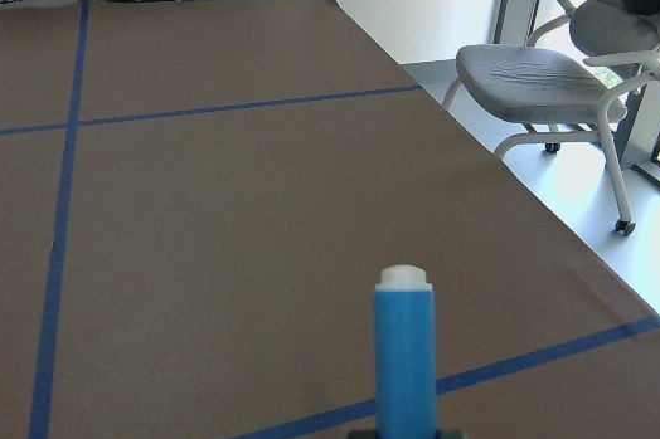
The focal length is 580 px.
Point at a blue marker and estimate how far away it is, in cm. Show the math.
Pixel: (403, 296)
Edge pixels: (377, 359), (433, 358)
Size in the image = sqrt((433 - 377)**2 + (359 - 358)**2) = 56 px
Actual size ~ 1.5 cm
Depth = focal length * actual size / size in the image = 580 * 1.5 / 56 = 15.5 cm
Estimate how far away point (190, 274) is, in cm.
42.8
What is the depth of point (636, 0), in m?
1.73
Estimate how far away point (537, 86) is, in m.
1.78
